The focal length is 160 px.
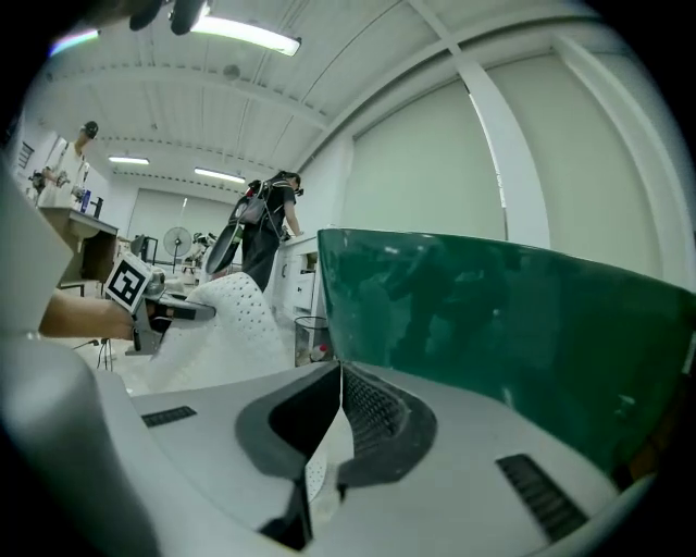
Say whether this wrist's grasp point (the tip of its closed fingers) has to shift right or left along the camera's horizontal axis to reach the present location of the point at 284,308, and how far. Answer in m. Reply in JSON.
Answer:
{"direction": "left", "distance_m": 0.521}

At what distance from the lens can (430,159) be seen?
1095 mm

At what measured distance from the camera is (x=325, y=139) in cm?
231.6

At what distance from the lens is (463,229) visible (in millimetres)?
898

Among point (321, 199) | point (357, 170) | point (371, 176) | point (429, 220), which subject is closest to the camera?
point (429, 220)

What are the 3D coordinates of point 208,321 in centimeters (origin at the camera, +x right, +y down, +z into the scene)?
(-24.8, 7.7, 24.1)

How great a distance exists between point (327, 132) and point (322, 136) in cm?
14.2

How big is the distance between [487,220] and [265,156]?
3.991m

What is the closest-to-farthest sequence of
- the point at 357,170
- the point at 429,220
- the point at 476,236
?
the point at 476,236, the point at 429,220, the point at 357,170

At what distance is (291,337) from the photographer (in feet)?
4.113

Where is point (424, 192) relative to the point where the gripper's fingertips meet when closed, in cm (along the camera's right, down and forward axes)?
(62.3, -73.1, 102.5)

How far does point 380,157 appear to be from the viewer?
5.098ft

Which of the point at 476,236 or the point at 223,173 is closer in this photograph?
the point at 476,236

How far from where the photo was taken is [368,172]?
1676 millimetres

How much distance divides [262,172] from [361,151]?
8.665ft

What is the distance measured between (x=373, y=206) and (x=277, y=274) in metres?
1.170

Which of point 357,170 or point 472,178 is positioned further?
point 357,170

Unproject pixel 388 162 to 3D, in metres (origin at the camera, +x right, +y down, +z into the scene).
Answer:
(0.437, -1.182, 1.448)

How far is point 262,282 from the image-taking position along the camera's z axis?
122.2 cm

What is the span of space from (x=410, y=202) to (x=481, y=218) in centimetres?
56.8

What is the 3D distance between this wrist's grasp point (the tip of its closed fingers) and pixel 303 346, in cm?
75.1

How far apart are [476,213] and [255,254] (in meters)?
1.576

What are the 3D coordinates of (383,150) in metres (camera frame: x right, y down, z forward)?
(0.411, -1.407, 1.521)

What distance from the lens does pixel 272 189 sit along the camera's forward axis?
1.215 meters

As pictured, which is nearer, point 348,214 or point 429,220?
point 429,220

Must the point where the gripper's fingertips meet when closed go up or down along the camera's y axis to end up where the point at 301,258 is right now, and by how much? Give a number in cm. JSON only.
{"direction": "up", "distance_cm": 20.4}

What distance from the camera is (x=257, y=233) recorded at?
119.3 cm
